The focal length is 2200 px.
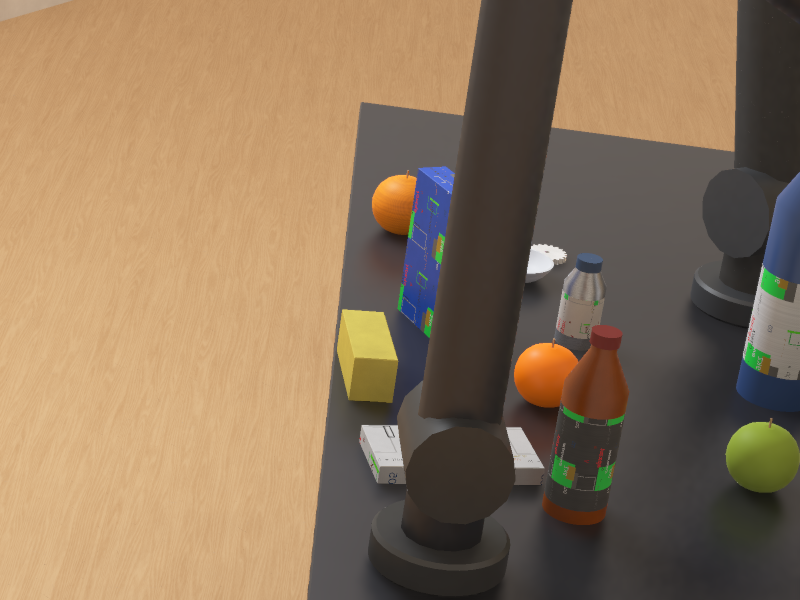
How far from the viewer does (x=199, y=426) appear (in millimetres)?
3758

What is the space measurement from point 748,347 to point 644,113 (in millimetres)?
3266

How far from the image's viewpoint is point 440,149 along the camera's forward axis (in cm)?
314.0

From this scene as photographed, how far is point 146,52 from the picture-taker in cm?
560.8

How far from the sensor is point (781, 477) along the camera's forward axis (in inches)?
88.85

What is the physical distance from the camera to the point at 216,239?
4.53m

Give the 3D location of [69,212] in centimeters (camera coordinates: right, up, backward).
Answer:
(-68.4, 18.1, -455.9)

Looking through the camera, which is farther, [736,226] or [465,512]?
[736,226]

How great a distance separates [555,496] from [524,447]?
10.7 centimetres

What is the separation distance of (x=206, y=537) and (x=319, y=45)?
2.66m

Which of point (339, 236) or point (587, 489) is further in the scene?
point (339, 236)

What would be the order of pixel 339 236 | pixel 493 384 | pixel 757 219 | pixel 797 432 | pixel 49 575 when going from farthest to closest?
1. pixel 339 236
2. pixel 49 575
3. pixel 757 219
4. pixel 797 432
5. pixel 493 384

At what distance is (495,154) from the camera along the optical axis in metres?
1.87

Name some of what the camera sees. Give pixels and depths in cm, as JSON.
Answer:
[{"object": "block", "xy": [367, 356], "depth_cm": 234.4}]

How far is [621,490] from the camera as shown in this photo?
7.389 ft

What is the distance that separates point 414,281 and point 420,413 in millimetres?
573

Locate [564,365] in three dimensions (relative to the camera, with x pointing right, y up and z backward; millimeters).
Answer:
(177, -71, -2374)

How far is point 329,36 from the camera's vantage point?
595.1 centimetres
